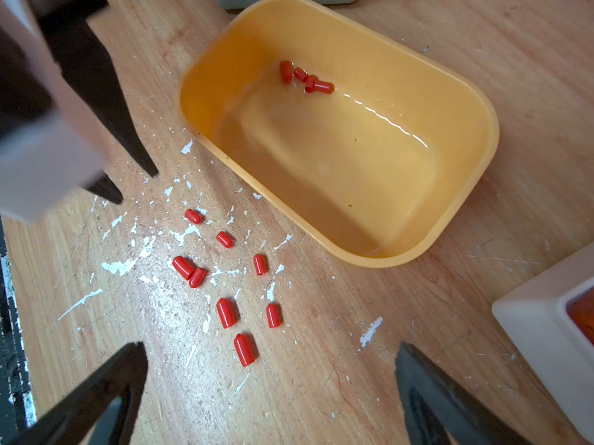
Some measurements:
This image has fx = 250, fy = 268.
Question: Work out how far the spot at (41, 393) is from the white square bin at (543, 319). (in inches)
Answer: about 15.7 inches

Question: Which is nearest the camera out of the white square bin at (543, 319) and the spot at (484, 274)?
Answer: the white square bin at (543, 319)

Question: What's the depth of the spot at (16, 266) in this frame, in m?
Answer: about 0.246 metres

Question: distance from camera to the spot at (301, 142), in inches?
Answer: about 10.6 inches

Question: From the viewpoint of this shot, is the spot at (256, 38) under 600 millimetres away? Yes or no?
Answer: yes

